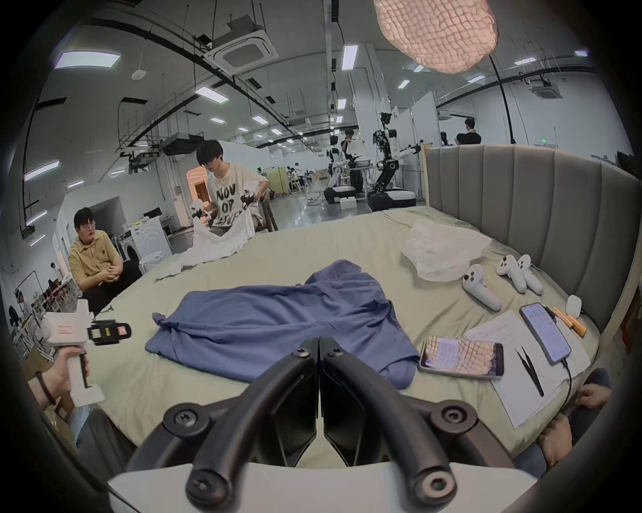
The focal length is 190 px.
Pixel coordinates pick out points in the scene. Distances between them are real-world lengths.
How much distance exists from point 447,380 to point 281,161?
7935 mm

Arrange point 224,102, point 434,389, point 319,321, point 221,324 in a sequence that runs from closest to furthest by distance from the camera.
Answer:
point 434,389, point 319,321, point 221,324, point 224,102

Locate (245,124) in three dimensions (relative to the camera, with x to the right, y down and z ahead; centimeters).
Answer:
(-300.4, -526.5, 596.7)

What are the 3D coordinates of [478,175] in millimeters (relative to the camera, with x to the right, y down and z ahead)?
(608, -317, 526)

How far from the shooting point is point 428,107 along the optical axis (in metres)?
1.83

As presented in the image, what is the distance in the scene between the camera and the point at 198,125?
5.07 m

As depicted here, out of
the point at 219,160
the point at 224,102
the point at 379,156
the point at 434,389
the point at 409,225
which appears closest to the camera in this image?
the point at 434,389

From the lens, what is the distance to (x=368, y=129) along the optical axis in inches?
190.25

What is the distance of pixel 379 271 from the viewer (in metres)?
0.52

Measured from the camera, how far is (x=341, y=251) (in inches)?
26.76

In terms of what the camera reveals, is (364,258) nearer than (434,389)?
No

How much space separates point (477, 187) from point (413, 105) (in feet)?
9.75

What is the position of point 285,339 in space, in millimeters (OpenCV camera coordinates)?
(-71, 164, 352)

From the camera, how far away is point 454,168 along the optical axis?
667 millimetres

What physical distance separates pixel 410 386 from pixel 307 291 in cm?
31.5

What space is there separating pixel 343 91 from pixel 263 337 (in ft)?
24.39

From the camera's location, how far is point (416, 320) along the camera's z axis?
1.102 feet

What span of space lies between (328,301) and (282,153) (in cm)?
773.6

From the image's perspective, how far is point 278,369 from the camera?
0.07 m

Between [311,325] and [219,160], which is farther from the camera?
[219,160]

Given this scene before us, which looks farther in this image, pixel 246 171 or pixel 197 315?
pixel 246 171

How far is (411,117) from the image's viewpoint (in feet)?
8.26

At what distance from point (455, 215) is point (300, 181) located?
6.70m
